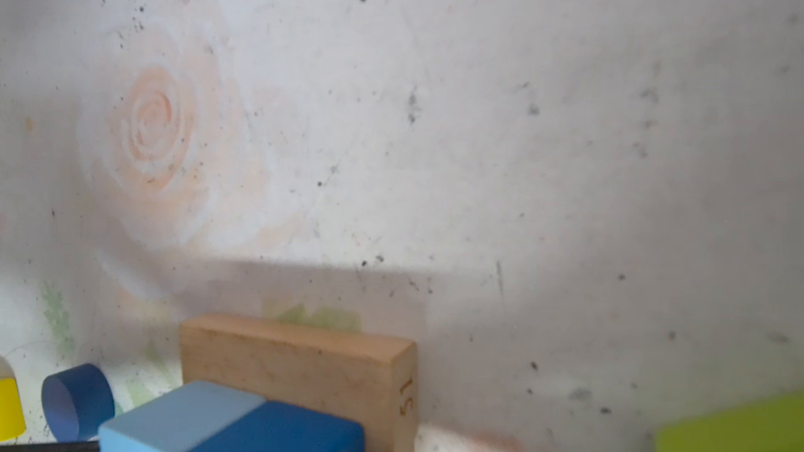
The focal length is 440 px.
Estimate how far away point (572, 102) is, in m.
0.087
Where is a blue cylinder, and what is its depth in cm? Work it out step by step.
Location: (77, 402)
Opposite edges: (45, 415), (111, 393)
Apparent size = √((111 − 45)² + (415 − 393)²) = 70 px
Real size ≈ 2.9 cm
Depth = focal length × real size ÷ apparent size = 440 × 2.9 ÷ 70 = 18.2 cm
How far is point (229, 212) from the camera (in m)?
0.138
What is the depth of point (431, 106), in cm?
10.1
